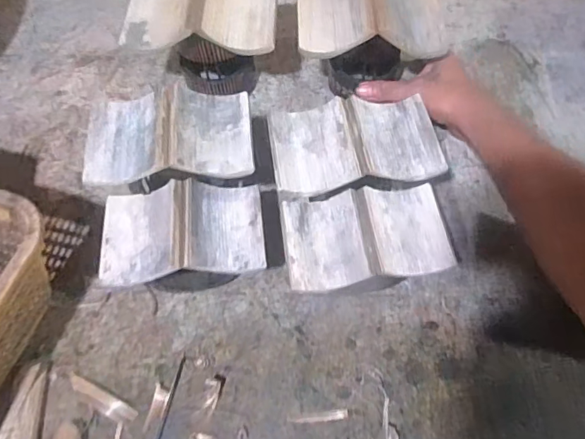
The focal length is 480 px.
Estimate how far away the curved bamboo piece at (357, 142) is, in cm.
39.8
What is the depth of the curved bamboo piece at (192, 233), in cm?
40.1
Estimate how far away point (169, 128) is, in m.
0.384
